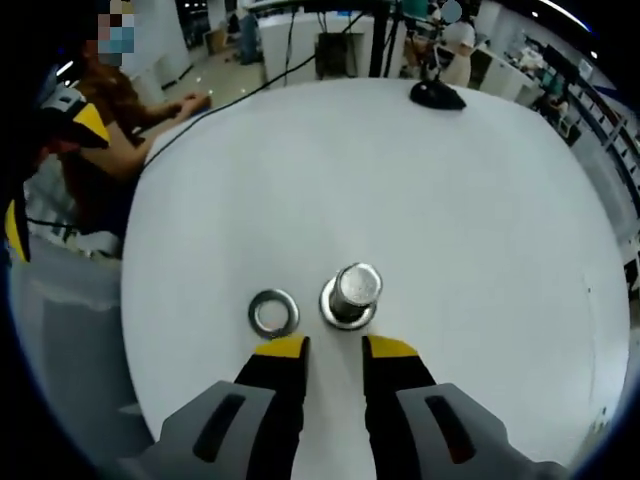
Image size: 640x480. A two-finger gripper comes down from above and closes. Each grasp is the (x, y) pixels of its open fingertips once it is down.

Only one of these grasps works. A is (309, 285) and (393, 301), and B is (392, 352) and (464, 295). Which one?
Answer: A

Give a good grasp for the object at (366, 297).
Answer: [[318, 277], [385, 315]]

